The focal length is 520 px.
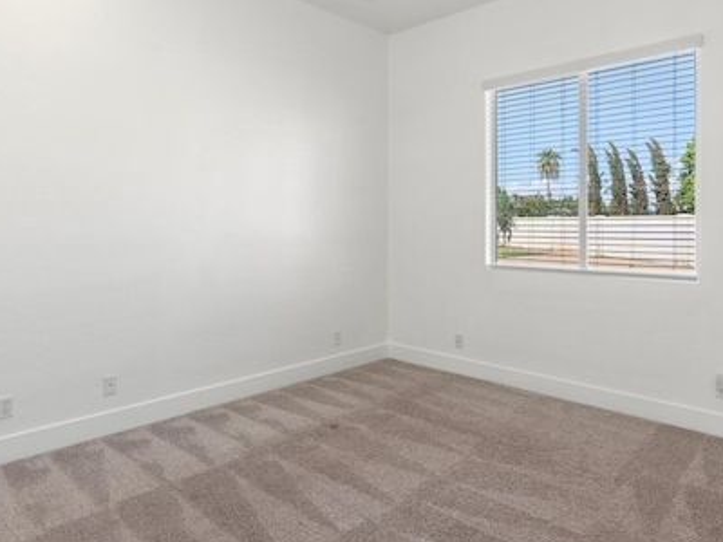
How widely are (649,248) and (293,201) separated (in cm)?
251

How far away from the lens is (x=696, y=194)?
118 inches

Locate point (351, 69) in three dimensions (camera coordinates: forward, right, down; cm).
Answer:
(431, -8, -172)

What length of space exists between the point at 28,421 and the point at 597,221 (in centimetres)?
359

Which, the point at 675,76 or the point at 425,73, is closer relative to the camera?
the point at 675,76

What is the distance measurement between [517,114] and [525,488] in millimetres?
2620

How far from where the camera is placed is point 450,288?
14.2 feet

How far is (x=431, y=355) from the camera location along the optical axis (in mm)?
4482

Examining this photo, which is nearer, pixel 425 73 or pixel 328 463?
pixel 328 463

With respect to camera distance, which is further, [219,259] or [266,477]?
[219,259]

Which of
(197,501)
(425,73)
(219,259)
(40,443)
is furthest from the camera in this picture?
(425,73)

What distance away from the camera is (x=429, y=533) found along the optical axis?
2168mm

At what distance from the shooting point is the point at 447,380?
4134 millimetres

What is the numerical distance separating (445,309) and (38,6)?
3.40 metres

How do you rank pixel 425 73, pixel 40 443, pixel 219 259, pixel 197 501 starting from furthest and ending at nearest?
pixel 425 73
pixel 219 259
pixel 40 443
pixel 197 501

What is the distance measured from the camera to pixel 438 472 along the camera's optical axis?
2667mm

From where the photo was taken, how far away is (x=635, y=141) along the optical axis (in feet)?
10.8

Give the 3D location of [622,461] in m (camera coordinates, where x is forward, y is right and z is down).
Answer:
(2.74, 1.35, 0.97)

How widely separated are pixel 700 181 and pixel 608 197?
1.88ft

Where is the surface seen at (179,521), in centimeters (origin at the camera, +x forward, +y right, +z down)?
(229, -74, 102)

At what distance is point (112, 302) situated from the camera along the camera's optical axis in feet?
10.3

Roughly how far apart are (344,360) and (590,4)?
3.23m

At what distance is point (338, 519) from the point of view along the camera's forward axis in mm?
2276
